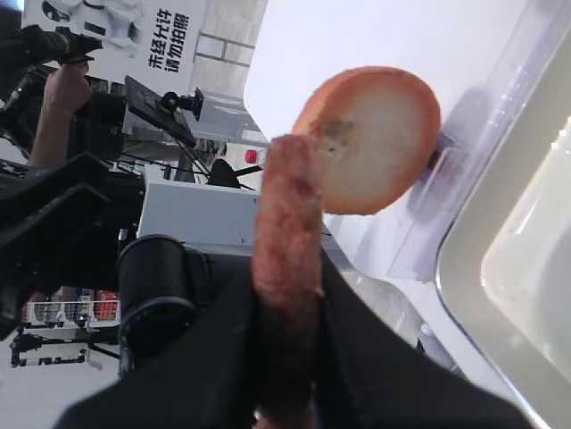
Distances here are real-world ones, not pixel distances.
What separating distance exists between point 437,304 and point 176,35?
2.21 metres

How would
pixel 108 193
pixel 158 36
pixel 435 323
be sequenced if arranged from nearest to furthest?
pixel 435 323
pixel 108 193
pixel 158 36

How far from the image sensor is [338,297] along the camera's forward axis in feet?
0.31

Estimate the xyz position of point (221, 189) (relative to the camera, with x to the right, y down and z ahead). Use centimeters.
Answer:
(-13.3, -2.4, 87.4)

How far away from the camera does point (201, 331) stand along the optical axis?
0.268 ft

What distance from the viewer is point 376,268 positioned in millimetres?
331

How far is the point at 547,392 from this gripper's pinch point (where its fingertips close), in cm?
14.8

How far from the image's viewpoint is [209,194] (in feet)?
2.80

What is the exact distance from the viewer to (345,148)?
250 mm

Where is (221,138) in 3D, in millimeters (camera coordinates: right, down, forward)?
(-171, -159, 1120)

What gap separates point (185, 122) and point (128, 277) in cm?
76.1

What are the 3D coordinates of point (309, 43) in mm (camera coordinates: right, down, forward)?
(22, -167, 463)

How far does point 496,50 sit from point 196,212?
2.241ft

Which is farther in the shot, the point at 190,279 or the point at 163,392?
the point at 190,279

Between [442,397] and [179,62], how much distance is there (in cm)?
237.7

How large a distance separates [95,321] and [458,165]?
4219mm

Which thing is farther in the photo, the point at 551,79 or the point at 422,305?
the point at 422,305

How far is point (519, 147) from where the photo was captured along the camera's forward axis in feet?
0.70

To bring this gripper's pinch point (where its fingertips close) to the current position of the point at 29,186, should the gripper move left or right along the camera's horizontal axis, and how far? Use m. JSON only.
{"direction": "left", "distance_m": 0.194}

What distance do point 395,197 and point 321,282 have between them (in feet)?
0.63

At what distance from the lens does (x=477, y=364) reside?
0.789ft

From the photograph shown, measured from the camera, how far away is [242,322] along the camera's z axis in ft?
0.28

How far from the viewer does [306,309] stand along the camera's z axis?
0.09 metres

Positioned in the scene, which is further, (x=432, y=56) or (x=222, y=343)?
(x=432, y=56)

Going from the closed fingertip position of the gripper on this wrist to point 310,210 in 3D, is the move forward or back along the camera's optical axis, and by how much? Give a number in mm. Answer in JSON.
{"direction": "back", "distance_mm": 31}

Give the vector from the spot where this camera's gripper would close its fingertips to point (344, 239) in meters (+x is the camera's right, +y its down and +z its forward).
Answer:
(0.049, 0.008, 0.249)

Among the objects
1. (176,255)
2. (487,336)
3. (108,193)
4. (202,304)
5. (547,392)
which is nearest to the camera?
(547,392)
